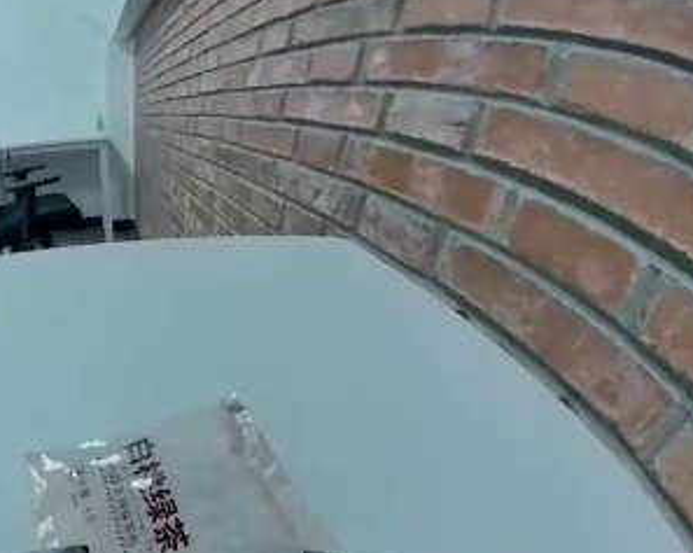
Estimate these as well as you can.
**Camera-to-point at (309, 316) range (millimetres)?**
259 millimeters

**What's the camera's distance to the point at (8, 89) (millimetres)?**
1624 millimeters

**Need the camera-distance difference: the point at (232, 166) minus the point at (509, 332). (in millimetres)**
484 millimeters

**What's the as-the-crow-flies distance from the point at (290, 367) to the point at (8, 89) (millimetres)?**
2864 millimeters

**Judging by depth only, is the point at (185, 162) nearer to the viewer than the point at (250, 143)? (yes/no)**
no

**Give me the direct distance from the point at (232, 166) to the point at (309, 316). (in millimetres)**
645 millimeters

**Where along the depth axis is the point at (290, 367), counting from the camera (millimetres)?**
197 millimeters

